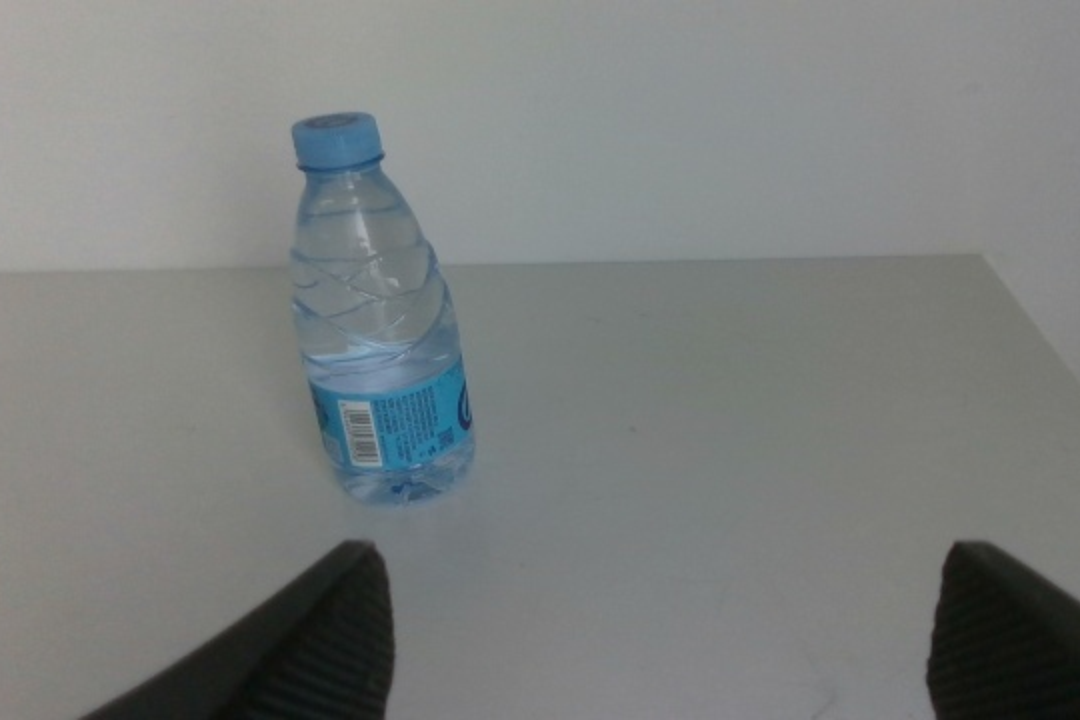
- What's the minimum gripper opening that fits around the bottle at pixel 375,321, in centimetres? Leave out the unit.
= 6.4
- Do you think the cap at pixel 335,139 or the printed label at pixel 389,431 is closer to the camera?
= cap
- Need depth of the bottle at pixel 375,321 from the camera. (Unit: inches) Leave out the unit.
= 14.3
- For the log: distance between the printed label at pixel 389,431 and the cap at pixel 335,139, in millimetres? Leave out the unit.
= 123
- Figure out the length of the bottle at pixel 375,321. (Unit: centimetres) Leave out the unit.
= 16.8
